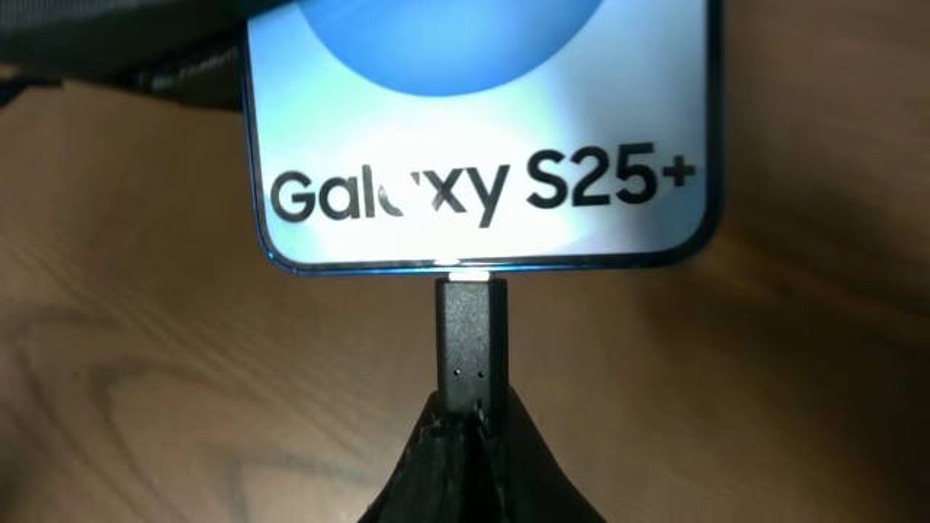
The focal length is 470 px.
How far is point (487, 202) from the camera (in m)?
0.073
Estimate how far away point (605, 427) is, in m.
0.255
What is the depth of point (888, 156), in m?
0.276
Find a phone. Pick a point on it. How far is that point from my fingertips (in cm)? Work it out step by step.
Where the fingertips would meet: pixel (459, 432), depth ~ 9.5 cm
Phone: pixel (486, 132), depth ~ 7.2 cm
Forward = object depth - fingertip depth = 7.2 - 9.5 = -2.3 cm
Right of the fingertips ~ 0.4 cm
Down from the fingertips ~ -5.4 cm
Distance = sqrt(forward**2 + right**2 + down**2) = sqrt((-2.3)**2 + 0.4**2 + (-5.4)**2) = 5.9 cm
